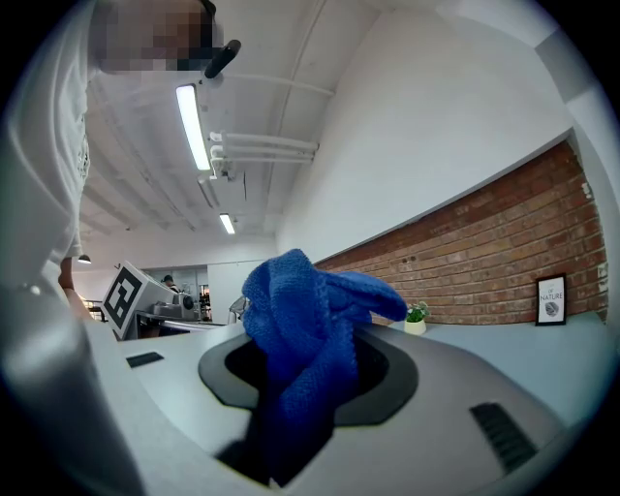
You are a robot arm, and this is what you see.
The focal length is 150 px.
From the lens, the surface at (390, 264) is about 1.04 meters away.
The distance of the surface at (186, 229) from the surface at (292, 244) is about 4.09 meters.
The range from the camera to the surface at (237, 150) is 1.46 meters.
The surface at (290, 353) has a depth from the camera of 0.07 meters.
